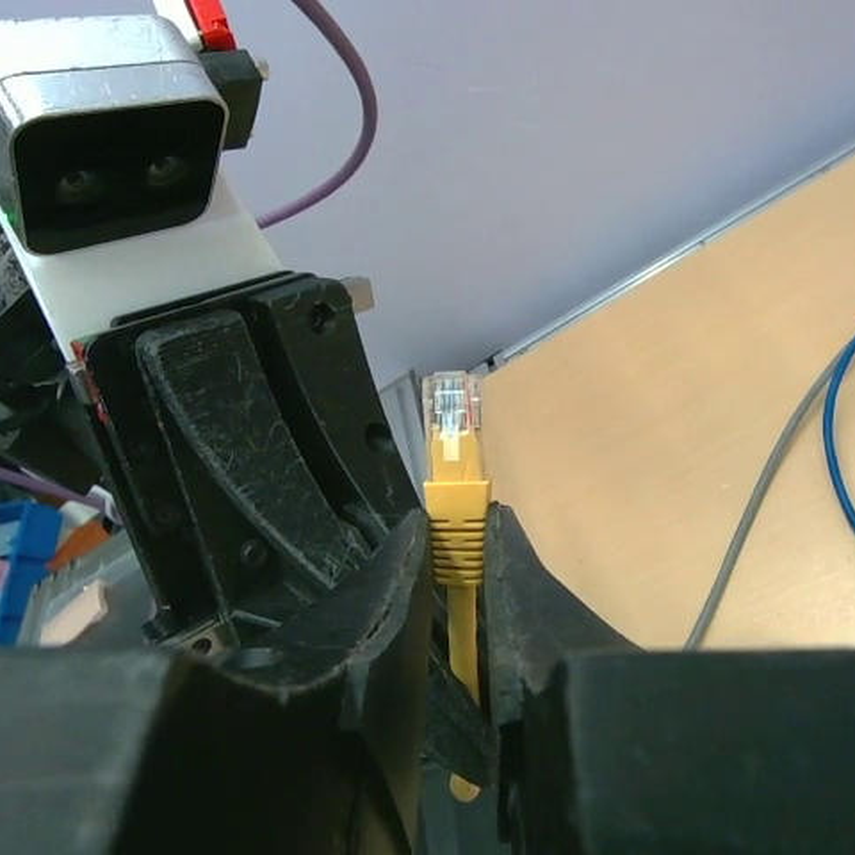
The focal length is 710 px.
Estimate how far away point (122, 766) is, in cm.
3.1
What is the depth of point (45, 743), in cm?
3.2
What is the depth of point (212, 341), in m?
0.156
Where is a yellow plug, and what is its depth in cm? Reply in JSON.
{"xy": [456, 490], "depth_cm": 14.2}
